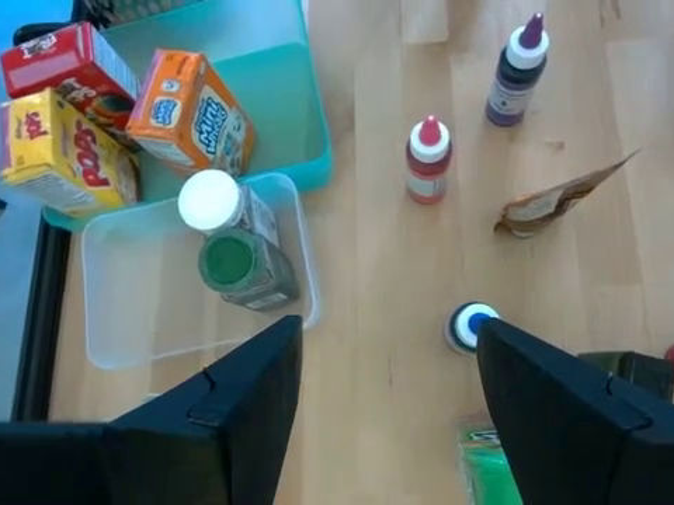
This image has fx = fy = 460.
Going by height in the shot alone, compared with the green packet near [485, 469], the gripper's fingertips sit higher.
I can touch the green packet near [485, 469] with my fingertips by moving 3 in right, 5 in down and 4 in forward.
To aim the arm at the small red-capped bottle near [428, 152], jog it 2 in right and 1 in up.
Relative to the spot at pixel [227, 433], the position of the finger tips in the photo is higher.
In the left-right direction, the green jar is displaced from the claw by 3 in left.
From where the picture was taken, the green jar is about 12 in away.
